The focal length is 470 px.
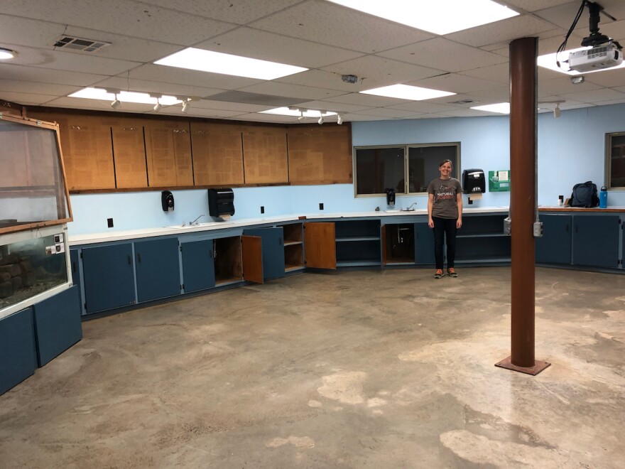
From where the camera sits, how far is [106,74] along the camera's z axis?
163 inches

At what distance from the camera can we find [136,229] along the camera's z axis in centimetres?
634

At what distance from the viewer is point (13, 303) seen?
3.71m

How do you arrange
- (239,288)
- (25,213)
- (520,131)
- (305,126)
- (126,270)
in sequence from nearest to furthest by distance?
1. (520,131)
2. (25,213)
3. (126,270)
4. (239,288)
5. (305,126)

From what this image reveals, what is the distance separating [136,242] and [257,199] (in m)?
2.52

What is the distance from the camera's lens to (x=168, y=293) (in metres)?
5.96

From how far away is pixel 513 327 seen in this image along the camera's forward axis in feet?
11.7

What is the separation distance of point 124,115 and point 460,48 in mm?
4368

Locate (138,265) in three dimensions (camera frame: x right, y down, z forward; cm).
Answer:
(-208, 37, 566)

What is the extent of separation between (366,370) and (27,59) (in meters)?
3.47

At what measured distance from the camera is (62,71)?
13.0 feet

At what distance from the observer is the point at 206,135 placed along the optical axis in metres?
7.05

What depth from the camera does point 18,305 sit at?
3719 millimetres

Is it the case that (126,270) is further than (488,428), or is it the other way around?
(126,270)

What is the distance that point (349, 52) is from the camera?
12.2 feet

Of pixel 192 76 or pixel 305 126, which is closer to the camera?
pixel 192 76

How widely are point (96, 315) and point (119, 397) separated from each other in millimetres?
2363

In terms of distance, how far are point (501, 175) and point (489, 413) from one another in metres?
5.87

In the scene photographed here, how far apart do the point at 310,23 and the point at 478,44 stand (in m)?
1.46

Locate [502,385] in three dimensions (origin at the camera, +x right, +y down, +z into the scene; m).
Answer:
(1.32, 1.05, 3.29)

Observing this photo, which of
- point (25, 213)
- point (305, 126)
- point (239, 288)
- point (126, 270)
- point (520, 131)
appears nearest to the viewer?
point (520, 131)

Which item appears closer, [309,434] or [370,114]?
[309,434]

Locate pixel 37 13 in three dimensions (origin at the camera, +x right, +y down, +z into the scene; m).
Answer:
(-1.54, -1.24, 2.65)
